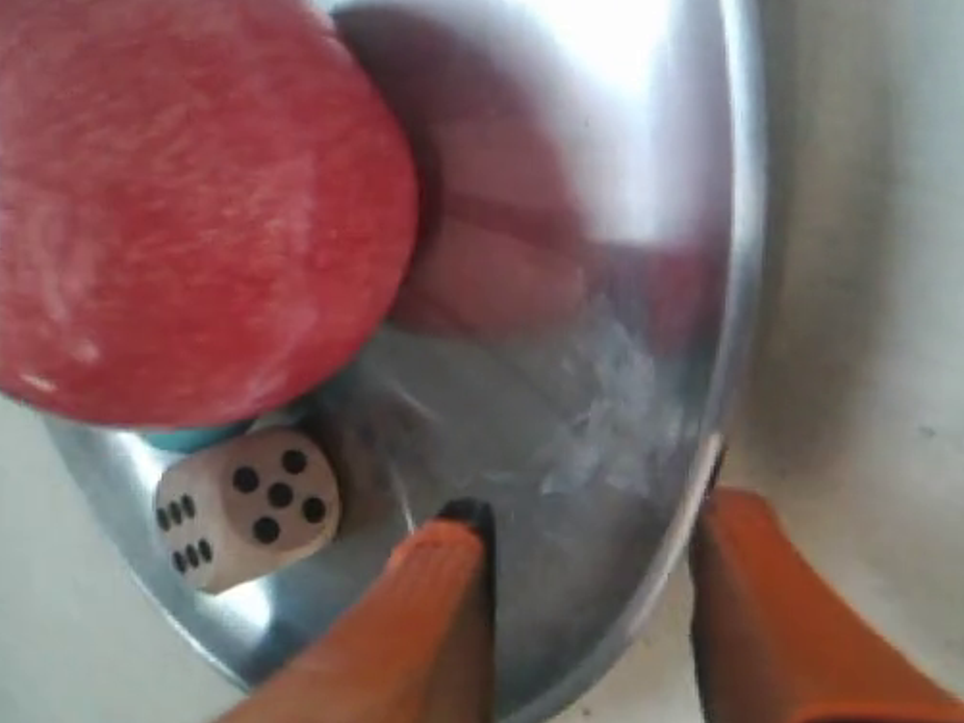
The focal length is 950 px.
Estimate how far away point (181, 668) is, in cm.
29.0
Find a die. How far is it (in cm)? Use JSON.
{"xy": [249, 506], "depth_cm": 19.2}
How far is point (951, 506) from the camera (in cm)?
12.6
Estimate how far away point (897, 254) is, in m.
0.12
